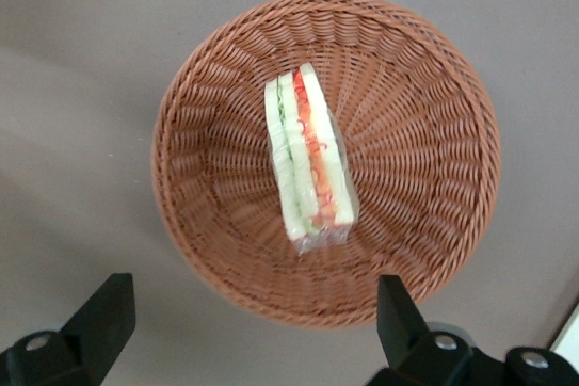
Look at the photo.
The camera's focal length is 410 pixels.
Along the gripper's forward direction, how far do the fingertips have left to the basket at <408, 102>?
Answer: 222 mm.
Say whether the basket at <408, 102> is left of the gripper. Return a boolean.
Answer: False
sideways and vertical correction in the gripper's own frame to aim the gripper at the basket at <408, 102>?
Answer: 121 mm to the right, then 57 mm up.
